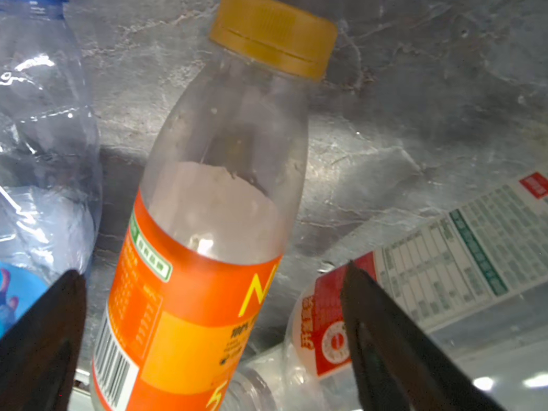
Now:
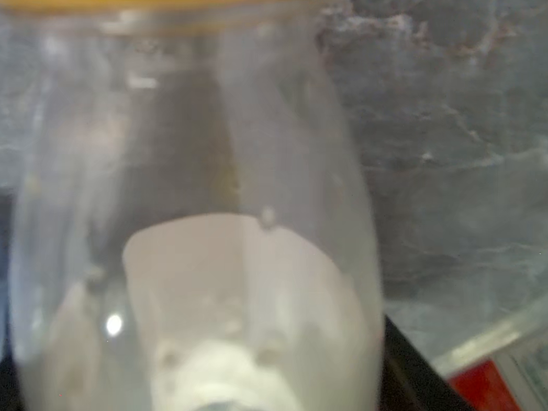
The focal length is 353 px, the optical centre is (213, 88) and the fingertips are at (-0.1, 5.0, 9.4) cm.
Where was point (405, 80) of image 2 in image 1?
[317, 100]
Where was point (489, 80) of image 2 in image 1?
[363, 104]
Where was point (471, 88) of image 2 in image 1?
[354, 108]
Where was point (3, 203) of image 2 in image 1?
[105, 154]
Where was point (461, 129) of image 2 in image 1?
[351, 131]
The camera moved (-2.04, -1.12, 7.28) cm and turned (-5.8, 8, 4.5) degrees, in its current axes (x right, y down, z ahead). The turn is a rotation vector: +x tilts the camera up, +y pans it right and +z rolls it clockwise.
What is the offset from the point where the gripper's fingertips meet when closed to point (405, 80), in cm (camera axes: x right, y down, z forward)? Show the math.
Match in image 1: (317, 100)
Lens distortion: small
Without the rotation = (317, 100) rotated by (5.8, -8, -4.5) degrees = (265, 58)
Parallax in x = 265 - 405 = -140 px
Pixels from centre = 265 - 213 = 52 px
Depth = (focal length × move right - pixels from centre × move ahead) / parallax = (353 × (-2.04) - 52 × 7.28) / (-140) = (-720.12 - 378.56) / (-140) = -1098.68 / (-140) = 7.8 cm
Right of the camera = (x - centre x) × depth / focal length = (405 - 213) × 7.8 / 353 = 4.2 cm
Down from the camera = (y - centre y) × depth / focal length = (80 - 88) × 7.8 / 353 = -0.2 cm
From the fingertips = (right, down, depth) - fingertips = (4.2, -0.2, 7.8) - (-0.1, 5.0, 9.4) = (4.3, -5.2, -1.6) cm
If I closed now, would that point be between the fingertips? no
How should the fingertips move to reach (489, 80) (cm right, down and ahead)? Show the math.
Match in image 1: (363, 104)
Lens distortion: small
Without the rotation = (363, 104) rotated by (5.8, -8, -4.5) degrees = (307, 59)
Parallax in x = 307 - 489 = -182 px
Pixels from centre = 307 - 213 = 94 px
Depth = (focal length × move right - pixels from centre × move ahead) / parallax = (353 × (-2.04) - 94 × 7.28) / (-182) = (-720.12 - 684.32) / (-182) = -1404.44 / (-182) = 7.7 cm
Right of the camera = (x - centre x) × depth / focal length = (489 - 213) × 7.7 / 353 = 6.0 cm
Down from the camera = (y - centre y) × depth / focal length = (80 - 88) × 7.7 / 353 = -0.2 cm
From the fingertips = (right, down, depth) - fingertips = (6.0, -0.2, 7.7) - (-0.1, 5.0, 9.4) = (6.1, -5.2, -1.7) cm
If I closed now, would that point be between the fingertips? no
